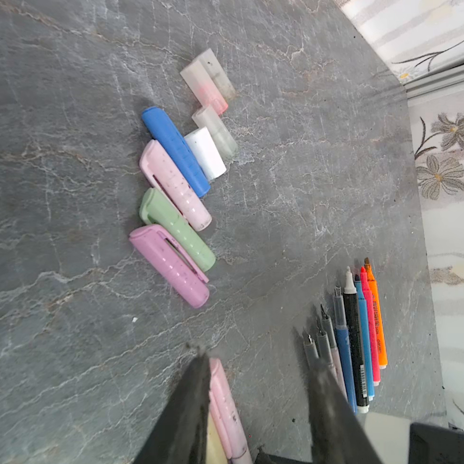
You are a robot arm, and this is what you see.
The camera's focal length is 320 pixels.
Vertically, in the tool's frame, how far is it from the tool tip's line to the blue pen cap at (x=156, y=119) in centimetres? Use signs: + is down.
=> -3.9
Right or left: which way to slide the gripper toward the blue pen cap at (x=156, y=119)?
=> left
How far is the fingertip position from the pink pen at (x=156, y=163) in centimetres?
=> 11.9
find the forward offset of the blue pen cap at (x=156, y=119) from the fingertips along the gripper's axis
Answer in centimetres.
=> 11.6
